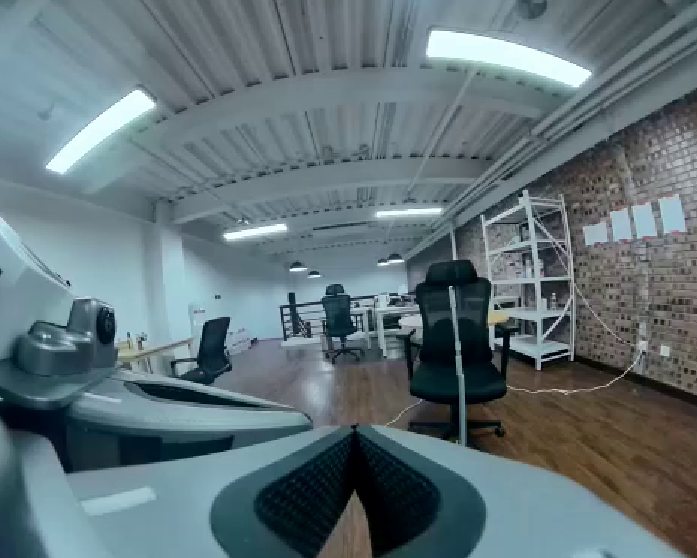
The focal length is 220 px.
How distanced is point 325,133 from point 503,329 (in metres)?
2.83

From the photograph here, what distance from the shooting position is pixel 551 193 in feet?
7.42

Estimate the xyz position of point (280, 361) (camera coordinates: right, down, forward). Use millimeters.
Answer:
(-1291, 1507, 3933)

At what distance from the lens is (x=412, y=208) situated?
12.971 ft

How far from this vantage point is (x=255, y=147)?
262.7cm

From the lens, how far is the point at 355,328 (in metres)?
3.73

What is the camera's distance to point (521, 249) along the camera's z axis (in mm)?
2549

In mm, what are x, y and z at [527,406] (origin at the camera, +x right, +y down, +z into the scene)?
(1499, 1011, 1365)

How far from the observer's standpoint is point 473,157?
321.8 cm

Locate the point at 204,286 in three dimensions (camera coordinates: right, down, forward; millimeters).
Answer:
(-3088, 81, 4423)

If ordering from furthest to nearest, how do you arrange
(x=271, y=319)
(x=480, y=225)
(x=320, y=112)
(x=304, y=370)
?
(x=271, y=319)
(x=480, y=225)
(x=304, y=370)
(x=320, y=112)

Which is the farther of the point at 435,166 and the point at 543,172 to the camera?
the point at 435,166

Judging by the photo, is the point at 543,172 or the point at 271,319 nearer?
the point at 543,172

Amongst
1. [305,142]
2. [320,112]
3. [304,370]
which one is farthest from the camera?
[304,370]

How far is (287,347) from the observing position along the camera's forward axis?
5.07 metres

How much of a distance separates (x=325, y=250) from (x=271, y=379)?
3990 millimetres

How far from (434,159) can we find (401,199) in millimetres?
1624

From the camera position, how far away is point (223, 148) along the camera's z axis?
8.249 feet

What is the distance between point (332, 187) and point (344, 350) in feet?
8.53

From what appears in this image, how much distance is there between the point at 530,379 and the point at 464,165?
10.474 feet

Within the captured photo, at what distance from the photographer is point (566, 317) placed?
2.05 m

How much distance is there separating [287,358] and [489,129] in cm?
490.2

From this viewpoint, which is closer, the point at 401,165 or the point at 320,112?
the point at 320,112
